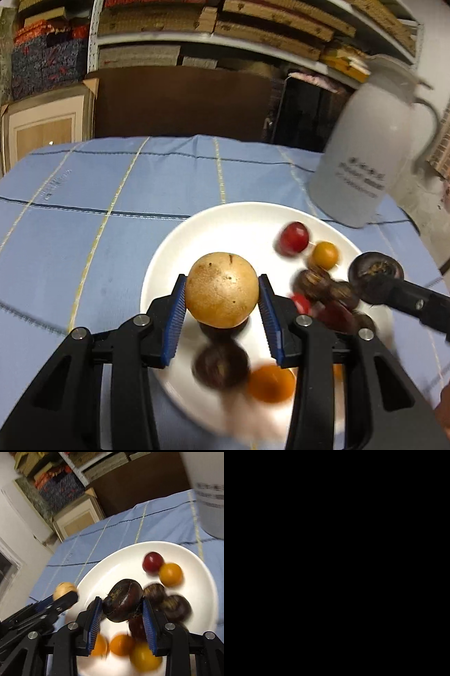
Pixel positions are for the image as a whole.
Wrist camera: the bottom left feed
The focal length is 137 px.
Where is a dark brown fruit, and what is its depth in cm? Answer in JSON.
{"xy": [123, 603], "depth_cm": 11.3}
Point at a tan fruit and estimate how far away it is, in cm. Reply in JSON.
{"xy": [64, 589], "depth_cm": 18.9}
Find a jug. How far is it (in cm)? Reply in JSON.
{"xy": [219, 476], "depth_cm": 13.0}
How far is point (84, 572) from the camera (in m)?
0.378
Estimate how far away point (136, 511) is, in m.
0.452
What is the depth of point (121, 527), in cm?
43.4
